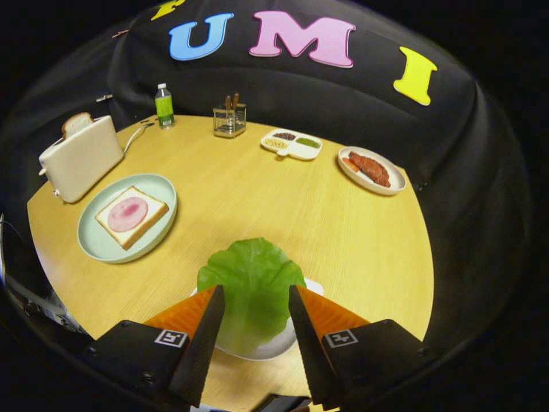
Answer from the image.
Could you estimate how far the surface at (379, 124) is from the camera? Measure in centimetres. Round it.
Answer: Approx. 53 cm.
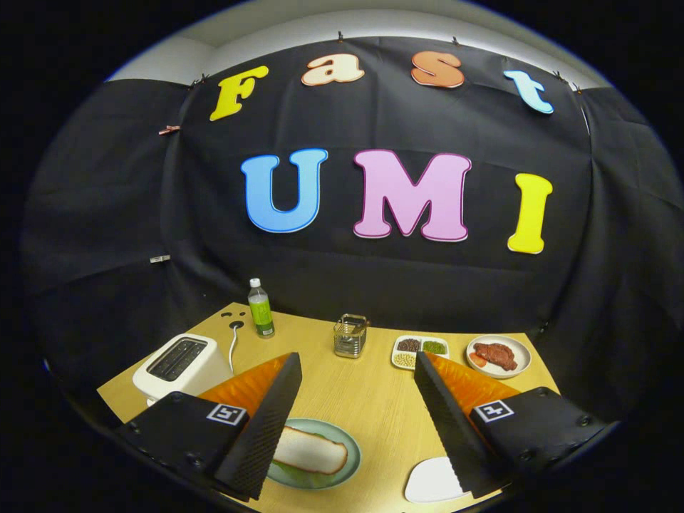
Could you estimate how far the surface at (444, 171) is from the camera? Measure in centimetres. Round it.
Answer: Approx. 60 cm.
